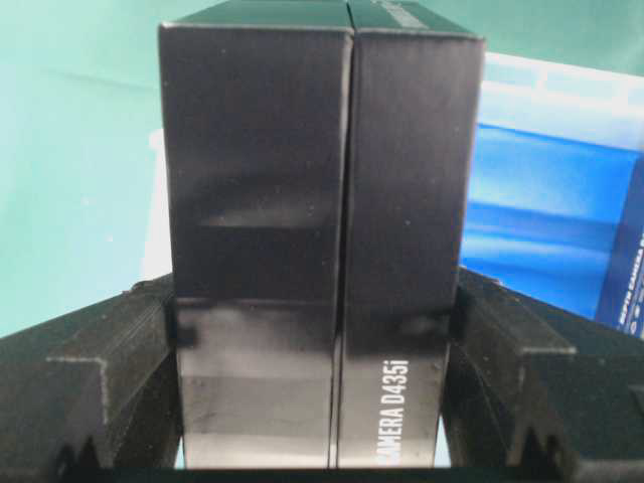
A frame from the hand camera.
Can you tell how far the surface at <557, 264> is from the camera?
The camera is 384 mm from the surface at <557, 264>.
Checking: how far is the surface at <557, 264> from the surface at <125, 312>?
I'd say 324 mm.
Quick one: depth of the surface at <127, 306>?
I'd say 114 mm.
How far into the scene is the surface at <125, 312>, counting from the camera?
111 mm, roughly.
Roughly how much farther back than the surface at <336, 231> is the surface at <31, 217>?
387 mm.
